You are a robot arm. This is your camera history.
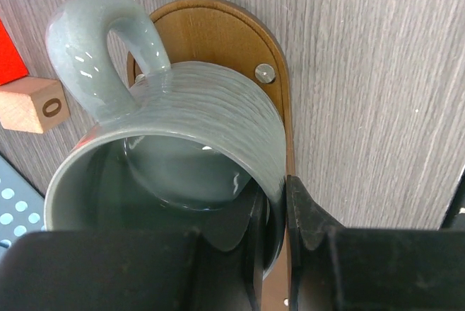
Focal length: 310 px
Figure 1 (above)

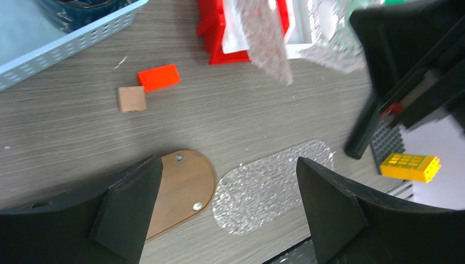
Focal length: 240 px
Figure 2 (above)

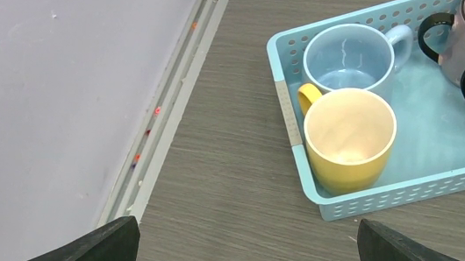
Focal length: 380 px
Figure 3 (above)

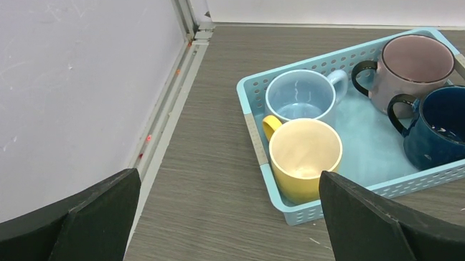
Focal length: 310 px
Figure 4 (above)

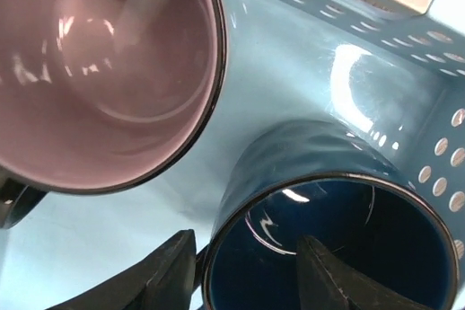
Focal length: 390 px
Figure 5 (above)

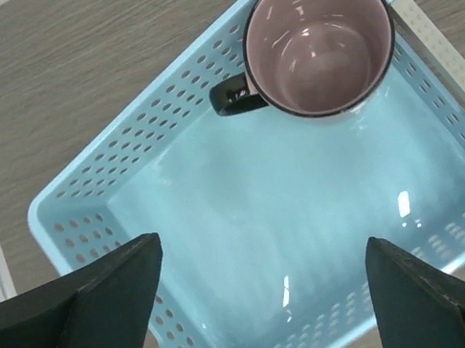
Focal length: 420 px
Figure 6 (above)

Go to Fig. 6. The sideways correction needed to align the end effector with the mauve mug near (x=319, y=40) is 3.7 centimetres to the right.
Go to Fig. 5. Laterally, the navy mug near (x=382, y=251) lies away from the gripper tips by 6.4 centimetres to the right.
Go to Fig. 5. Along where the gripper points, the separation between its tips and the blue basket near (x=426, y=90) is 7.9 centimetres.
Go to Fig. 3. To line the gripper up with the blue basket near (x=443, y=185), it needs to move 18.2 centimetres to the right.
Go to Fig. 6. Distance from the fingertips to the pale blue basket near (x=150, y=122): 19.3 centimetres.
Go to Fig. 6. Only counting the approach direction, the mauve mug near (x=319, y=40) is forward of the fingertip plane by 16.5 centimetres.
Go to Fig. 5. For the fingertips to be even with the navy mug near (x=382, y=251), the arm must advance 1.1 centimetres.
